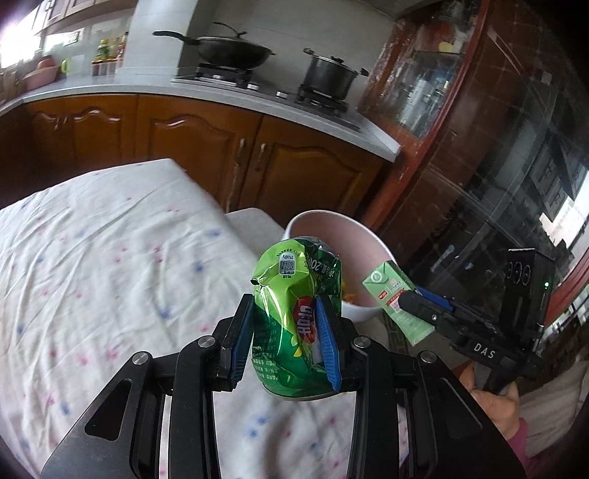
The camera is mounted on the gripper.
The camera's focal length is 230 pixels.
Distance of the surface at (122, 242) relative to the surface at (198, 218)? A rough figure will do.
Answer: around 12 cm
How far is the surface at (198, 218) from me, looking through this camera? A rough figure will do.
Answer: around 31 cm
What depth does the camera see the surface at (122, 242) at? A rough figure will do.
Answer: around 24 cm
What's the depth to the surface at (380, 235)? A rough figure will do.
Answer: around 79 cm
